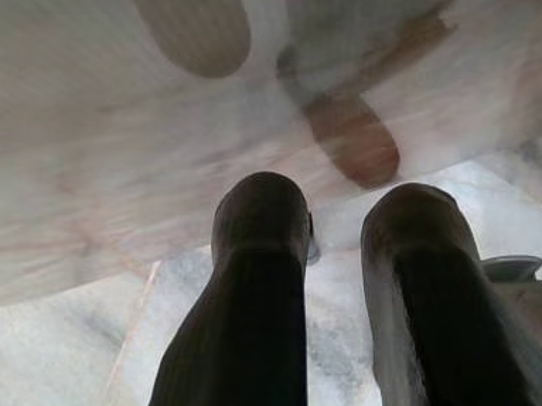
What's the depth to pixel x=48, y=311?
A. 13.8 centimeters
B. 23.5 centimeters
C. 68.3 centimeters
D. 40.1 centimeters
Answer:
C
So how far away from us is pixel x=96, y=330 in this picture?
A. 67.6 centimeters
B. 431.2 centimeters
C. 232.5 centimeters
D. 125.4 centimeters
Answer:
A
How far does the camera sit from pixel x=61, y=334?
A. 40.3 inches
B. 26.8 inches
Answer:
B
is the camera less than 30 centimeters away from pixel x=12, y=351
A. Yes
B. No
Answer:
B
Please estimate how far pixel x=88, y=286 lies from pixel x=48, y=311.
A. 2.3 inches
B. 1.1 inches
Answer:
A
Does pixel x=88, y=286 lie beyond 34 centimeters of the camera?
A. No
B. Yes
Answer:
B
